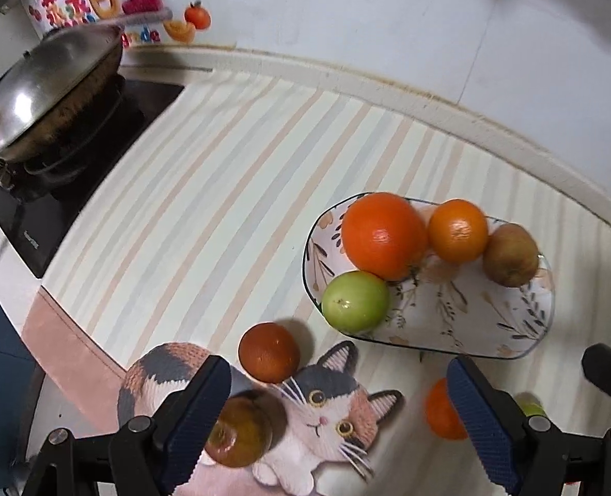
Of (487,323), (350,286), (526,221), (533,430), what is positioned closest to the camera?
(533,430)

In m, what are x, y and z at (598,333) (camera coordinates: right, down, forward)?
(0.369, 0.101, 0.261)

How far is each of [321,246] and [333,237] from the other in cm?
1.8

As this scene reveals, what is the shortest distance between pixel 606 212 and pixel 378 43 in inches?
16.43

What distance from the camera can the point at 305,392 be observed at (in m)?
0.273

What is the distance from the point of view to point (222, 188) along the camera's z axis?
1.243 feet

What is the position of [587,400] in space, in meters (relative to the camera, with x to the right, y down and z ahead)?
(0.331, 0.177, 0.228)

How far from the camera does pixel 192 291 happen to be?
0.324 m

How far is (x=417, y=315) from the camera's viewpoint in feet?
0.951

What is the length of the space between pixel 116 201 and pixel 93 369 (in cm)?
22.7

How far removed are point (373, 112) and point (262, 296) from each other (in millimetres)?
300

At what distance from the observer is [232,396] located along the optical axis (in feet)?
0.903

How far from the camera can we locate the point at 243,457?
21.1 cm

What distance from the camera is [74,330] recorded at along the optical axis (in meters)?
0.313

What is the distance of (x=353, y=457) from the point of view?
243 millimetres

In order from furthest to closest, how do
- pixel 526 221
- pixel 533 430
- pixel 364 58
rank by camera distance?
pixel 364 58 > pixel 526 221 > pixel 533 430

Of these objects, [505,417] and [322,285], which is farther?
[322,285]

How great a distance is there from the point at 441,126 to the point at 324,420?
15.75 inches

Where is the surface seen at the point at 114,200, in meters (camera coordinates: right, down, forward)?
(-0.273, -0.071, 0.389)

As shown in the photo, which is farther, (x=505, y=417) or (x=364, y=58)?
(x=364, y=58)

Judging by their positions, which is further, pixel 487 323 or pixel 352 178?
pixel 352 178

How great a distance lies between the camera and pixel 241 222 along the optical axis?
35.5cm
